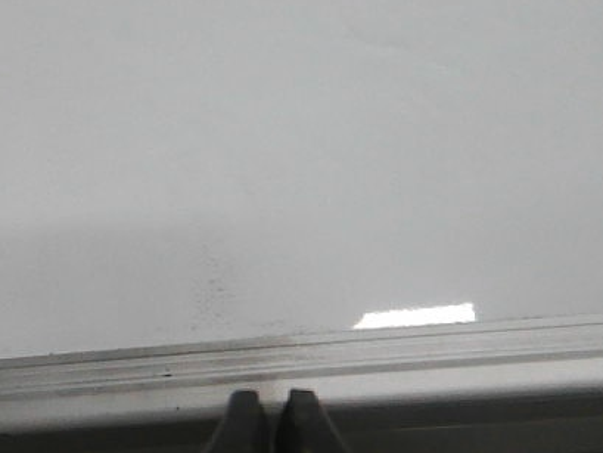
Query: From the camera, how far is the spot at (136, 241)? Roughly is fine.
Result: 0.19 m.
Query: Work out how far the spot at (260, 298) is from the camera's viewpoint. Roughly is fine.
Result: 0.19 m.
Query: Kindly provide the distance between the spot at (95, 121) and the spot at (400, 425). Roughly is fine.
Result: 0.11 m.
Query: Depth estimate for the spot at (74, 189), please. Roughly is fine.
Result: 0.19 m.
